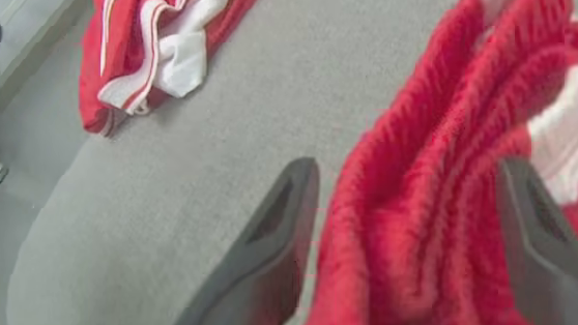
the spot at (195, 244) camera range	269 mm
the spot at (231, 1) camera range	384 mm
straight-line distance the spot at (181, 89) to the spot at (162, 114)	36 mm
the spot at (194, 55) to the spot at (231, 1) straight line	54 mm
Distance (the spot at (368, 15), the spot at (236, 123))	96 mm
